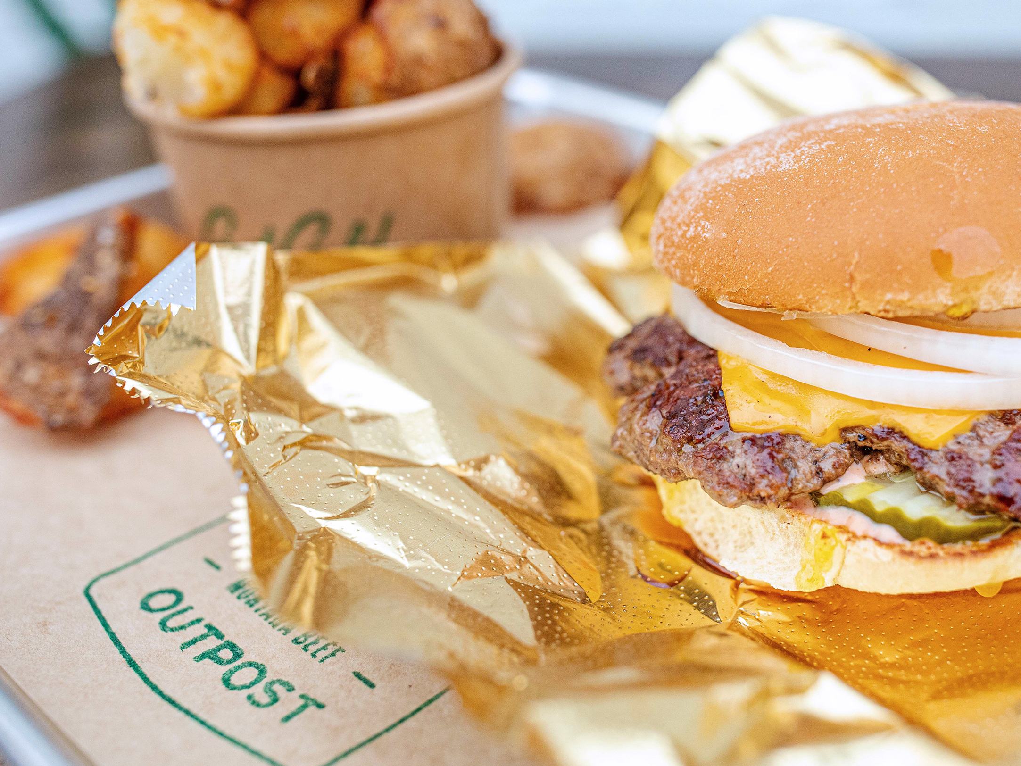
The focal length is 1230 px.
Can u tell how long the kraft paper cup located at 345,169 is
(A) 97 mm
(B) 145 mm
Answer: (A) 97 mm
